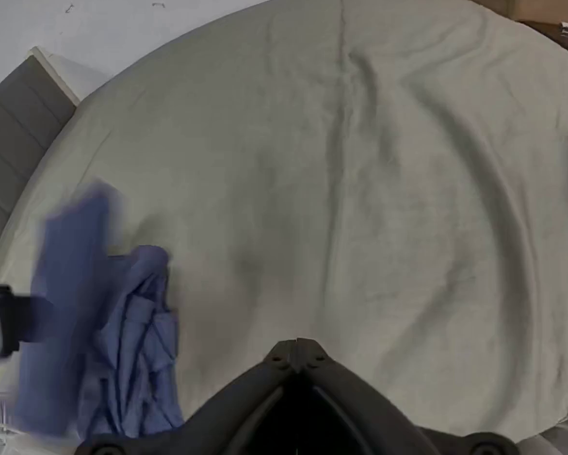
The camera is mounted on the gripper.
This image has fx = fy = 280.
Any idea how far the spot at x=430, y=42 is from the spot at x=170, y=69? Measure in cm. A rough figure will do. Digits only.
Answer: 59
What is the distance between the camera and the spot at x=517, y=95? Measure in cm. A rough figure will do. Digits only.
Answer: 22
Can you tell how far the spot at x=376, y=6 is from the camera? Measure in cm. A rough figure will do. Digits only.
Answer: 46
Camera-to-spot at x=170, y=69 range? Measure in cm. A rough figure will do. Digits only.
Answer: 59
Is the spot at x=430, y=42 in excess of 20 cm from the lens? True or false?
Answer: true
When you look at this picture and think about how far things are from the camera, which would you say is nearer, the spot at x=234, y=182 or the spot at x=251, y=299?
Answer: spot at x=251, y=299
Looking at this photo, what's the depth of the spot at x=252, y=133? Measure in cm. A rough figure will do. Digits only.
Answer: 31
